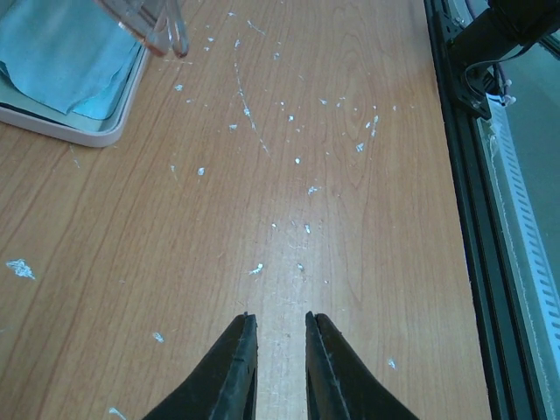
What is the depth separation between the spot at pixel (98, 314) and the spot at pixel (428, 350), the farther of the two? 8.8 cm
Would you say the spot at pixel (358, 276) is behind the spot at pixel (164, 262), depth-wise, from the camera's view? yep
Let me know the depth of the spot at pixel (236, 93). 26.7 cm
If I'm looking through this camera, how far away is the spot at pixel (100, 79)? 20.9 cm
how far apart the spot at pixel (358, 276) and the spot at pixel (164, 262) 13.8 cm
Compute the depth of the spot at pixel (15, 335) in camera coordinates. 14.7 cm
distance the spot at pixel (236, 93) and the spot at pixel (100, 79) 9.8 cm
